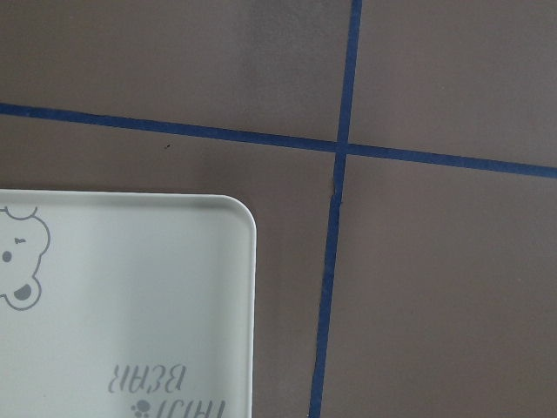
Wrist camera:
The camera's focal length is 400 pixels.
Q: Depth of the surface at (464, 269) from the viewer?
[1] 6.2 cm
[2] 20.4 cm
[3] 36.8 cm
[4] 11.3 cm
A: 3
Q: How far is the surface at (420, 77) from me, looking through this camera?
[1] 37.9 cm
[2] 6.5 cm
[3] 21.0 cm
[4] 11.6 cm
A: 1
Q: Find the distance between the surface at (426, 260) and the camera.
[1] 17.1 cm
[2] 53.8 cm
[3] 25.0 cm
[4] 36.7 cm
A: 4
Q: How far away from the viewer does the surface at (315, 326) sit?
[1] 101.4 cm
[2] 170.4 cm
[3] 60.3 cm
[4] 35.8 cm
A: 4
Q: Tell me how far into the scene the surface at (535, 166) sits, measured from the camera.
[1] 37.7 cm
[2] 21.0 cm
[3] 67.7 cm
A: 1
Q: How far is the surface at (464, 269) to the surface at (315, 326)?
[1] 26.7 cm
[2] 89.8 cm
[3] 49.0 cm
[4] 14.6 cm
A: 4
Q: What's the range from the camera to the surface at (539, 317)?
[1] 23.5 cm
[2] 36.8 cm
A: 2
